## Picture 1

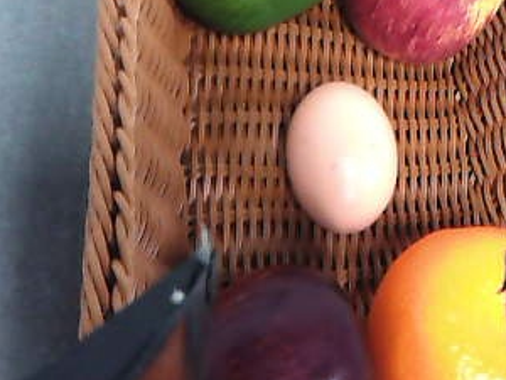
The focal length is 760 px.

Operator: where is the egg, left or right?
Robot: Right.
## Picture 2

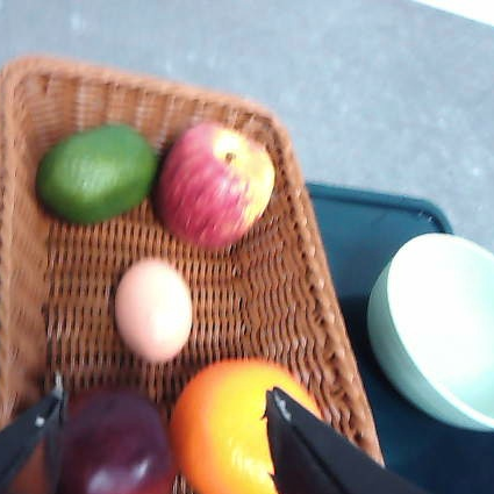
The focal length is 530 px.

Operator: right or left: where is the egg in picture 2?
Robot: Left.
